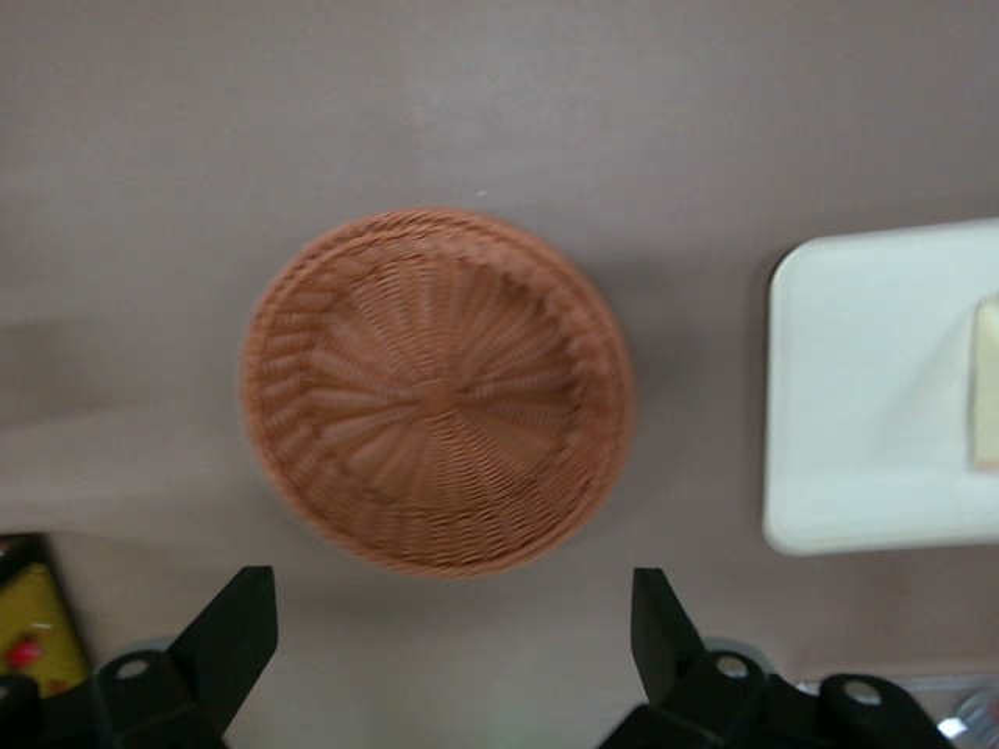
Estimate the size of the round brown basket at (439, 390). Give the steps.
Physical size ≈ 28.7 cm
Edges: (242, 393), (632, 393)
Size in pixels = 632 − 242 = 390 px
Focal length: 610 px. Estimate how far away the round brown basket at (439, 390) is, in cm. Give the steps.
Depth = focal length × physical size ÷ size in pixels = 610 × 28.7 ÷ 390 = 44.9 cm
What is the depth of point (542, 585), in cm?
55.6
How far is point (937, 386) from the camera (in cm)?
47.8
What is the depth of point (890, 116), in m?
0.421
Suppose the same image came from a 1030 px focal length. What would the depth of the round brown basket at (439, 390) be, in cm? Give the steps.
Depth = focal length × physical size ÷ size in pixels = 1030 × 28.7 ÷ 390 = 75.8 cm
